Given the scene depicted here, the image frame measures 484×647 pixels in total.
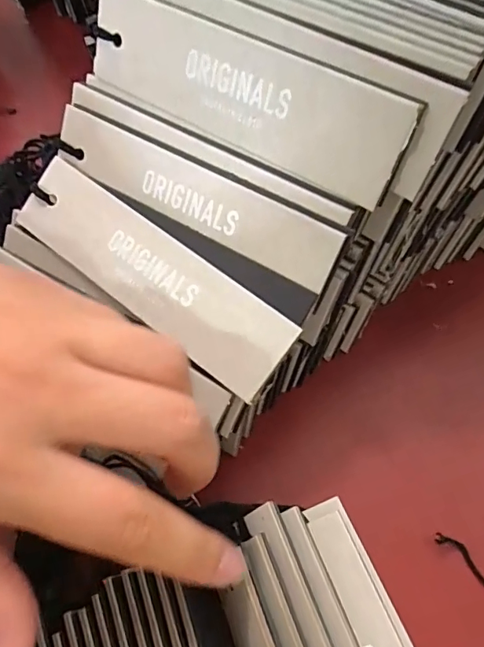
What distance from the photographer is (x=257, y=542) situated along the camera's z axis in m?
0.16

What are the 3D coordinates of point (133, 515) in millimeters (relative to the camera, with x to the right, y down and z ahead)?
(-28, 49, 119)

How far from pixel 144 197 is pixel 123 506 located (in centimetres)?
11.9

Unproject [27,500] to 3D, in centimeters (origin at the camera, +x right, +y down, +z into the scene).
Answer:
(-5.1, 4.2, 11.1)

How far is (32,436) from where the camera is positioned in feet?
0.37

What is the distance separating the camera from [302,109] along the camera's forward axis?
0.517 ft

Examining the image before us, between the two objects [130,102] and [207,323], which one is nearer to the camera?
[207,323]

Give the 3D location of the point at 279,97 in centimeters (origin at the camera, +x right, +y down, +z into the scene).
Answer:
(1.2, -7.3, 16.1)

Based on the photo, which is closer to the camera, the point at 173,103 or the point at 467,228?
the point at 173,103

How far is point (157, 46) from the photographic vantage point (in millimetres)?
180

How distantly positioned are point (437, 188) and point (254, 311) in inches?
3.22

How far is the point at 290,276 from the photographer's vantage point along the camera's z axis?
167mm

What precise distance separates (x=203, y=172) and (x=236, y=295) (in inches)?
1.84

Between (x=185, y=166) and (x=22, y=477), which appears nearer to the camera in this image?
(x=22, y=477)

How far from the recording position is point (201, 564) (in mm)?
133

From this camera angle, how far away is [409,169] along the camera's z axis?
15.0 centimetres

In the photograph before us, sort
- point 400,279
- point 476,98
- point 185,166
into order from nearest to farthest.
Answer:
point 476,98 < point 185,166 < point 400,279

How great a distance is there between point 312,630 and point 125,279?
0.14 metres

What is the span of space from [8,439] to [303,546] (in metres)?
0.11

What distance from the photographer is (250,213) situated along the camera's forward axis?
0.17 m

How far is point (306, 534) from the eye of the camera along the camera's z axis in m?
0.17

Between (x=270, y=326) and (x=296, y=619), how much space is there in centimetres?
10.0

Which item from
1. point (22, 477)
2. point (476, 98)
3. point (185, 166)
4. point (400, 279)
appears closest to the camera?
point (22, 477)
